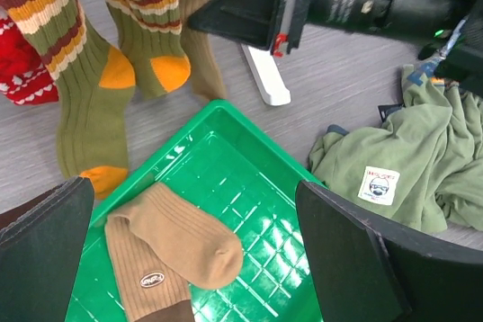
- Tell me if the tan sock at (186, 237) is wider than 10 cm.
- no
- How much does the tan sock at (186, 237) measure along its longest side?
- approximately 14.2 cm
